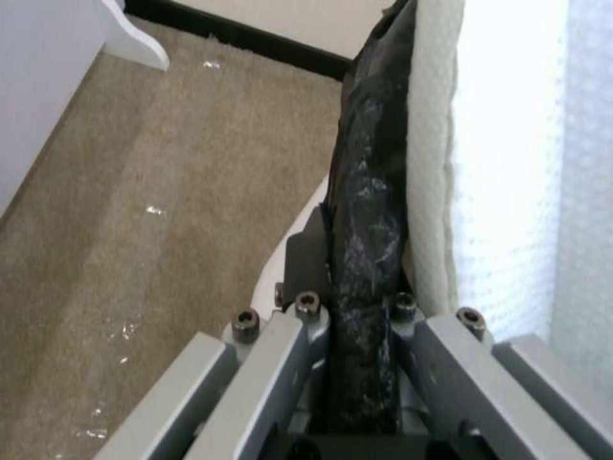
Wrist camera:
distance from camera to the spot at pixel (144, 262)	53 cm.
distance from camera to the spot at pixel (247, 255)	58 cm.
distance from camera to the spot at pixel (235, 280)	55 cm.
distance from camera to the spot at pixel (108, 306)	49 cm.
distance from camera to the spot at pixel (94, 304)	49 cm.
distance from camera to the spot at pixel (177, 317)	51 cm.
